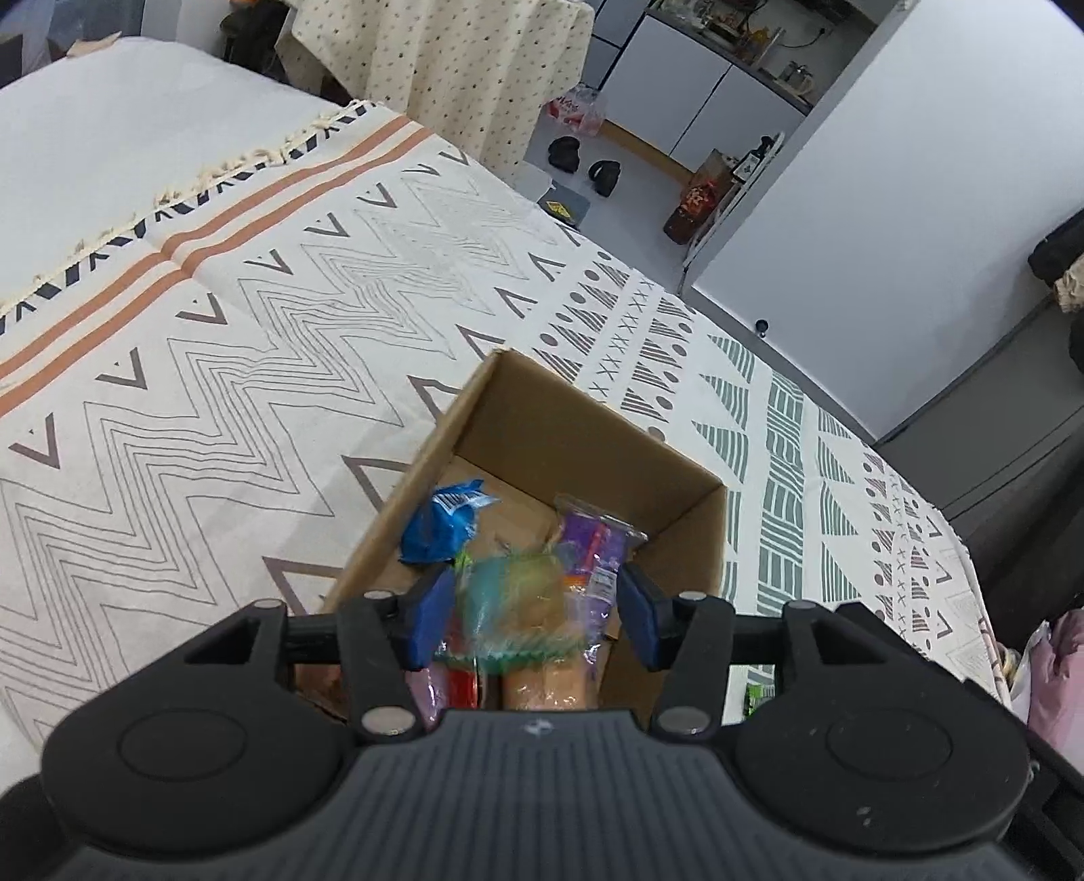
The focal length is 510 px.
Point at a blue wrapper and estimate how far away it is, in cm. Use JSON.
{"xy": [441, 526], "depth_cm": 25.8}
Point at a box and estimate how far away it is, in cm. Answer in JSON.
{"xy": [678, 475], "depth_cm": 27.9}
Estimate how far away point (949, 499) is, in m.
1.090
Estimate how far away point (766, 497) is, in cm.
45.4
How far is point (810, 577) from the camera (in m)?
0.415
